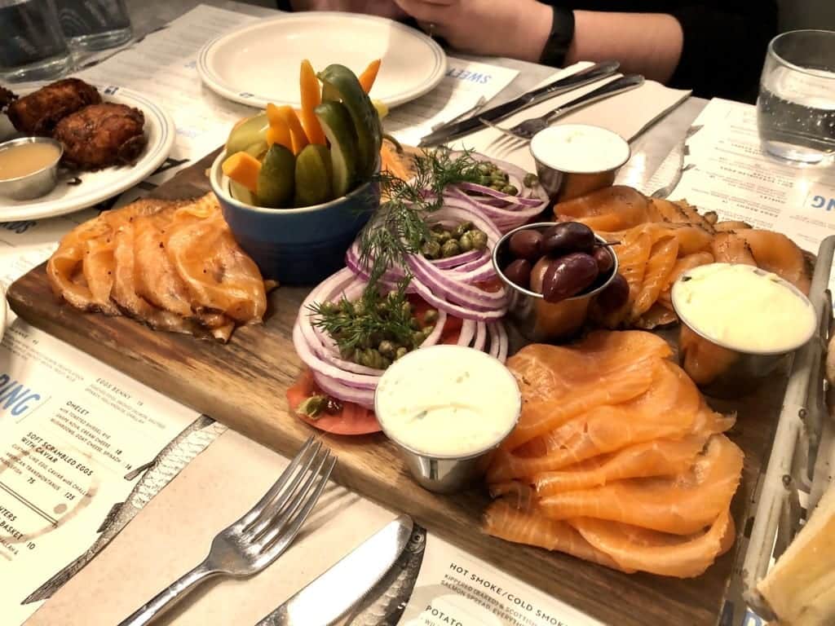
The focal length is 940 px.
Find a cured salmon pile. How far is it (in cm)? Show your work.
Pixel: (616, 458)
Edges: (508, 363), (721, 553)
Span in the image = √((721 - 508)² + (553 - 363)²) = 285 px
True span ≈ 14.4 cm
Depth = focal length × true span / span in the image = 940 × 14.4 / 285 = 47.5 cm
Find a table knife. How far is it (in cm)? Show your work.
Pixel: (520, 103)
Edges: (420, 144), (617, 63)
Span in the image = √((617 - 420)² + (144 - 63)²) = 213 px
True span ≈ 16.7 cm
Depth = focal length × true span / span in the image = 940 × 16.7 / 213 = 73.7 cm
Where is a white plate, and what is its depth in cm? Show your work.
Pixel: (324, 45)
Edges: (197, 60), (444, 54)
Span in the image = √((444 - 197)² + (60 - 54)²) = 247 px
True span ≈ 21.8 cm
Depth = focal length × true span / span in the image = 940 × 21.8 / 247 = 83.0 cm
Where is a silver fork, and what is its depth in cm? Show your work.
Pixel: (566, 108)
Edges: (505, 134), (642, 77)
Span in the image = √((642 - 505)² + (134 - 77)²) = 148 px
True span ≈ 11.7 cm
Depth = focal length × true span / span in the image = 940 × 11.7 / 148 = 74.3 cm
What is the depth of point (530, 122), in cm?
71.3
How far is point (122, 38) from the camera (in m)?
0.901
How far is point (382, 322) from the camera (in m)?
0.528
